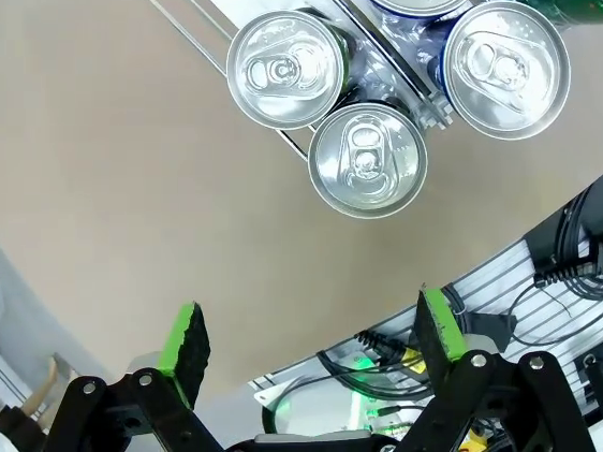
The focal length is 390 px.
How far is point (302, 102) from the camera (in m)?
0.161
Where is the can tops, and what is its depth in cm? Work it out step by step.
Location: (367, 159)
Edge pixels: (308, 160), (426, 160)
Size in pixels = 426 - 308 = 118 px
Actual size ~ 5.1 cm
Distance from the camera = focal length * actual size / size in pixels = 390 * 5.1 / 118 = 16.9 cm
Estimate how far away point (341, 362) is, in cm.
55.2
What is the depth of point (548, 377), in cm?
8.0
